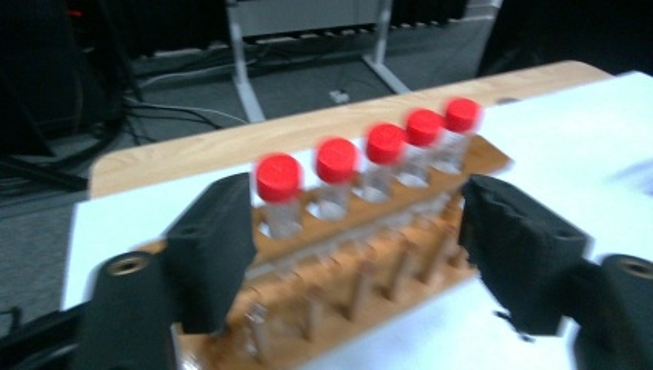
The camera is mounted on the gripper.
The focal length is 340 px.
<question>Which one's nearer, the spot at pixel [170, 202] or the spot at pixel [345, 338]?
[A] the spot at pixel [345, 338]
[B] the spot at pixel [170, 202]</question>
<answer>A</answer>
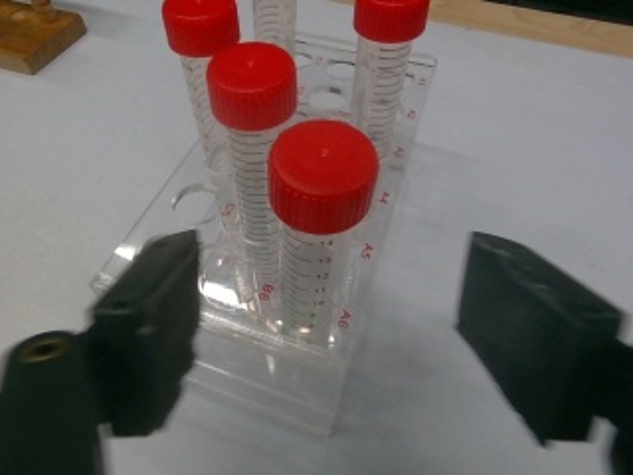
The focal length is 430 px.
<question>Which one's nearer, the spot at pixel [582, 456] or the spot at pixel [184, 270]?
[A] the spot at pixel [184, 270]
[B] the spot at pixel [582, 456]</question>
<answer>A</answer>
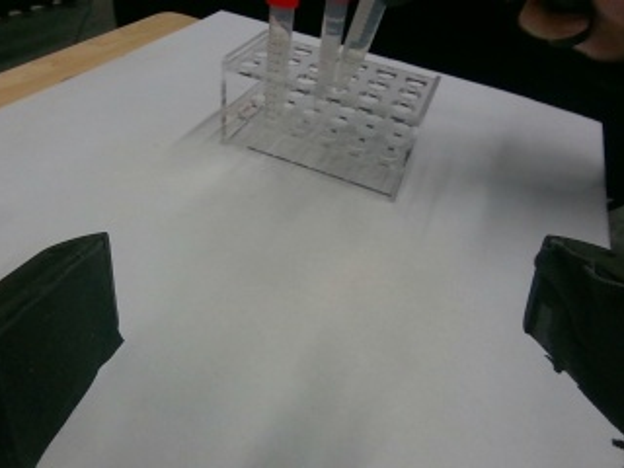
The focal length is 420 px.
<question>Which one's nearer, the spot at pixel [511, 233] or the spot at pixel [26, 350]?
[A] the spot at pixel [511, 233]
[B] the spot at pixel [26, 350]</question>
<answer>B</answer>
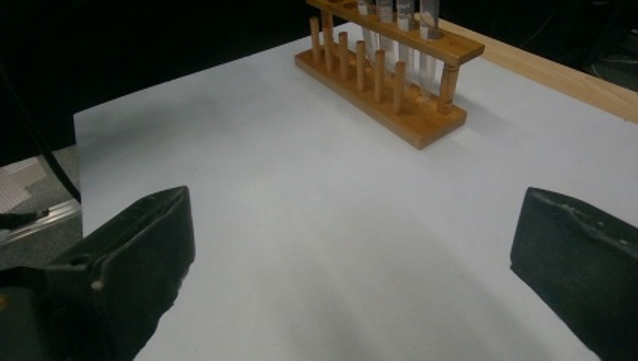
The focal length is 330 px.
<question>Which one's nearer, the spot at pixel [425, 328] or the spot at pixel [173, 241]?
[A] the spot at pixel [173, 241]
[B] the spot at pixel [425, 328]</question>
<answer>A</answer>
